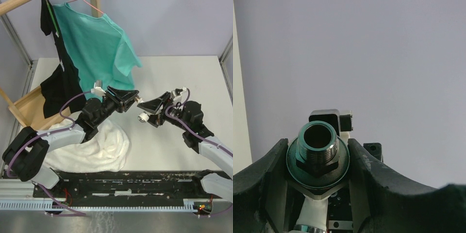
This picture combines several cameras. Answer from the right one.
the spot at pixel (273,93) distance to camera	68.1 cm
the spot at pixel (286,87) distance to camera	68.5 cm
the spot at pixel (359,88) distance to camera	71.0 cm
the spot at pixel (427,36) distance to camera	72.2 cm
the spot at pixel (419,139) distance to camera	73.9 cm
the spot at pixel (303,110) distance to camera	69.6 cm
